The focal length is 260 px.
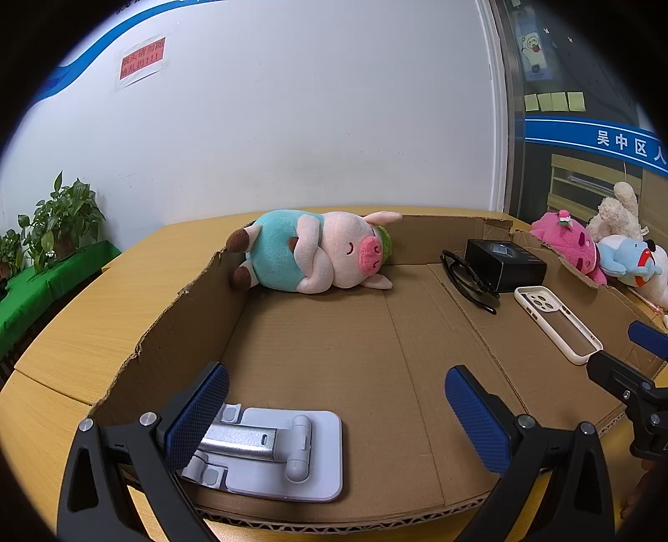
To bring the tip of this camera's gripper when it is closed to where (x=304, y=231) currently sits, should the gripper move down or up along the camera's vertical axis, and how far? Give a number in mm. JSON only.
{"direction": "up", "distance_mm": 95}

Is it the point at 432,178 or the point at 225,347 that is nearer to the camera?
the point at 225,347

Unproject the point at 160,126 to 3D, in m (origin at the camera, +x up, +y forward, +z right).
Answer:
(0.576, 0.615, -0.624)

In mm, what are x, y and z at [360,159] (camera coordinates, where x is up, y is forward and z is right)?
(428, 774, 84)

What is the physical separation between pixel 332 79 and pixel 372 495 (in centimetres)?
94.8

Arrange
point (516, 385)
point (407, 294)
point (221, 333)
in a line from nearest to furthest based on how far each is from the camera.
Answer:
point (516, 385), point (221, 333), point (407, 294)

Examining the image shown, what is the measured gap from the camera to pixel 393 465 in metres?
0.130

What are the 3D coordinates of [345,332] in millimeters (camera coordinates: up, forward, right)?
(-44, 249, 10)

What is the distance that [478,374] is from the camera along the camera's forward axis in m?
0.188

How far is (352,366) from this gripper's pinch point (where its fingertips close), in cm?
8.6

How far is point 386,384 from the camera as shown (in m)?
0.191

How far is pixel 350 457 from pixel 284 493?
0.051 metres

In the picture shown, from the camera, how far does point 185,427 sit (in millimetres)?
64

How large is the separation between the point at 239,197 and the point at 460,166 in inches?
31.89

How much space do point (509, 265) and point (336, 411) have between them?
11.14 inches

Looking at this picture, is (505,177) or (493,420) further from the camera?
(505,177)

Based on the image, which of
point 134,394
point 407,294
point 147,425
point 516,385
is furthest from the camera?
point 407,294

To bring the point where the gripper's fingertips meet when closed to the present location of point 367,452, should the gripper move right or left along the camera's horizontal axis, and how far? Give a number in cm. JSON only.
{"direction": "right", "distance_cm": 2.1}

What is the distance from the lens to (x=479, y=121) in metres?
0.711

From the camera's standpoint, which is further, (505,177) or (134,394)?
(505,177)

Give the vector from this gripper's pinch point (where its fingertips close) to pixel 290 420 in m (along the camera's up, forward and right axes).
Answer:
(-0.048, 0.014, -0.028)

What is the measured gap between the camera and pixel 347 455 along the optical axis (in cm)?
13.8

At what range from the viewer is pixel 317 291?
29.4cm

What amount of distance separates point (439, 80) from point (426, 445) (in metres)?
1.025

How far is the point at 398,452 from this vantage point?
0.138 m

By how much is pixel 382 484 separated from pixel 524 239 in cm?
41.6

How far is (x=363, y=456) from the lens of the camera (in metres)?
0.137
